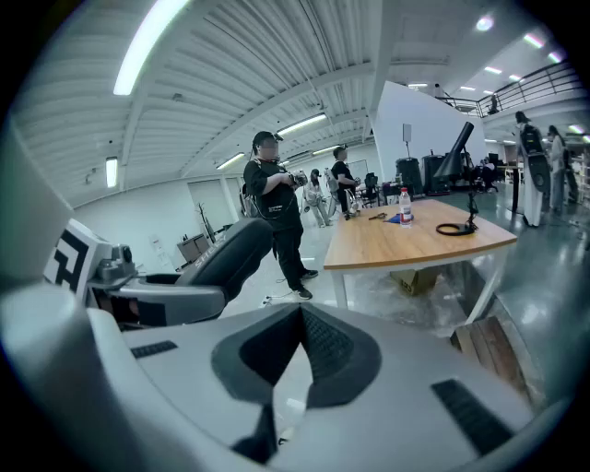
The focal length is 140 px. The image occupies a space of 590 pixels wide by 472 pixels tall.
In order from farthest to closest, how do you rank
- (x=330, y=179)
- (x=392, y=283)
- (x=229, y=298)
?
(x=330, y=179), (x=392, y=283), (x=229, y=298)

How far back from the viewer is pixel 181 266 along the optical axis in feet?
11.602

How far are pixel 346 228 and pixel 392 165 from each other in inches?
125.67

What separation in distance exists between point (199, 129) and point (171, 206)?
8.751 ft

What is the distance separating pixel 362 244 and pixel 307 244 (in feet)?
7.460

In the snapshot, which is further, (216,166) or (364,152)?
(364,152)

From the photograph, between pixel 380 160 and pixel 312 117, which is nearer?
pixel 312 117

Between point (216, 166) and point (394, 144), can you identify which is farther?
point (216, 166)

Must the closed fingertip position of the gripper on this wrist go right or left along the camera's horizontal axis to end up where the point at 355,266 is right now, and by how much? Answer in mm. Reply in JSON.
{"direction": "right", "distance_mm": 252}

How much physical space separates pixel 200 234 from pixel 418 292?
17.328 ft

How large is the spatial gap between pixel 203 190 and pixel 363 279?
5.652 meters

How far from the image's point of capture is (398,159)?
269.9 cm

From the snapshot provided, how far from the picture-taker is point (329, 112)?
300.1 centimetres

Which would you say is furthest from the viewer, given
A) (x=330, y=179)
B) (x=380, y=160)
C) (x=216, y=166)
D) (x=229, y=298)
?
(x=216, y=166)

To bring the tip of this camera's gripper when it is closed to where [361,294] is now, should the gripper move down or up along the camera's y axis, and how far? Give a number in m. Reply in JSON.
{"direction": "down", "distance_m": 0.565}

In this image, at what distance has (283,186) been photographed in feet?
3.942

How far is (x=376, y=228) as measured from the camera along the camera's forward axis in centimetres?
81.7

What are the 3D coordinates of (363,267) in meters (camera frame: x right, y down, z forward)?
(0.277, 0.139, 0.536)

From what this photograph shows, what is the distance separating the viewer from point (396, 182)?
2260 mm

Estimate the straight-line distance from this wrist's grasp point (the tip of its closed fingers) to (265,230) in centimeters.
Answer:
9.4

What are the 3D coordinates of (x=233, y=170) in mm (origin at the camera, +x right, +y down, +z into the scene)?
(-2556, -2608, 5074)

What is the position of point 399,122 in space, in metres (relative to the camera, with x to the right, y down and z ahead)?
(2.559, -2.794, 2.416)

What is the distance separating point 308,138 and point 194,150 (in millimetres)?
3813

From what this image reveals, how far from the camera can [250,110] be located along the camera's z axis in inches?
85.73

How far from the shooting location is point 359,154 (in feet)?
15.782

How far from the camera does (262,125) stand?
115.12 inches

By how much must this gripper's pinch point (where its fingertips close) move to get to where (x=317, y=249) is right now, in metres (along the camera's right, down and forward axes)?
(0.400, 0.232, 2.490)
